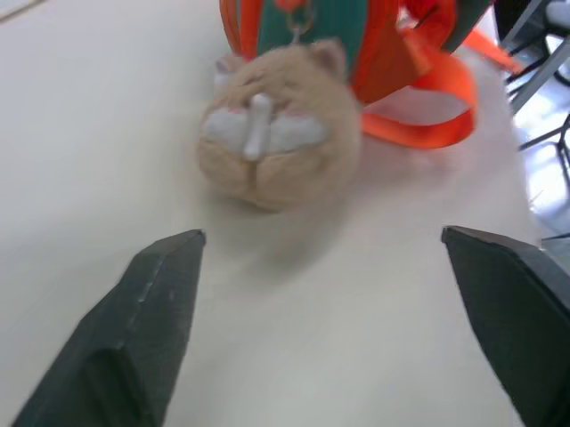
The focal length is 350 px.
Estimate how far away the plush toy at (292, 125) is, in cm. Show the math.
True size ~ 6.4 cm
Edges: (199, 141), (359, 114)
Size in pixels = sqrt((359 - 199)**2 + (141 - 114)**2) = 162 px
Depth = focal length * true size / size in pixels = 350 * 6.4 / 162 = 13.8 cm
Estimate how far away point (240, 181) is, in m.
0.142
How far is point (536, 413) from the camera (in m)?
0.064
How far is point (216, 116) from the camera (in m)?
0.136
